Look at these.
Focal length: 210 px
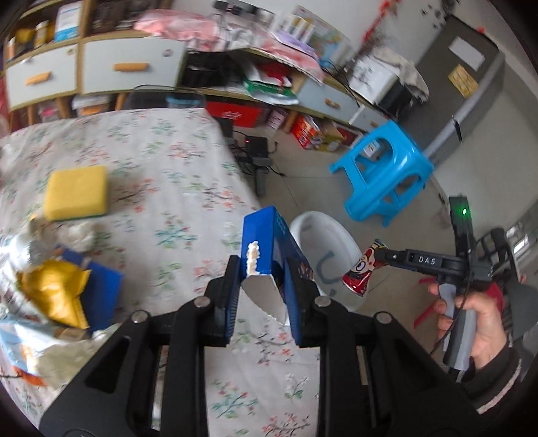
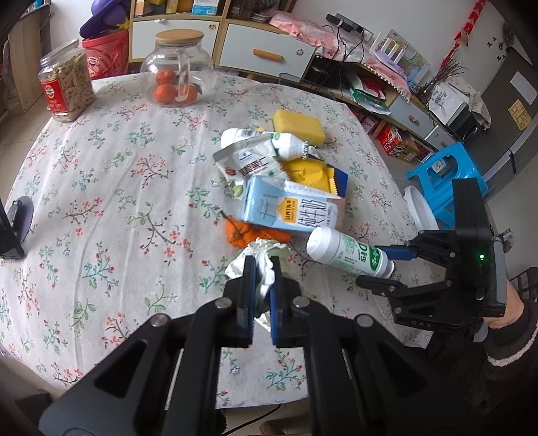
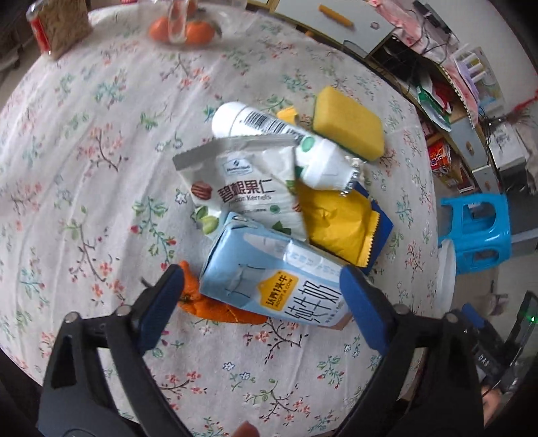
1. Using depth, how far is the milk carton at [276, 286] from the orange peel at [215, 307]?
Roughly 4.5 cm
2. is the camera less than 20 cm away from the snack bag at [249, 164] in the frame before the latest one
No
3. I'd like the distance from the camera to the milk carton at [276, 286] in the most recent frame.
Roughly 12.4 cm
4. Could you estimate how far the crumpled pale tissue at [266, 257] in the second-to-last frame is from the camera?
Roughly 12.2 cm
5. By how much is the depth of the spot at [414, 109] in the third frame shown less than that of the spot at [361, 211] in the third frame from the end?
61.0 cm
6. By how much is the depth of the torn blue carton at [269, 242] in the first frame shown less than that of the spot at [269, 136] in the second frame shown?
13.6 cm
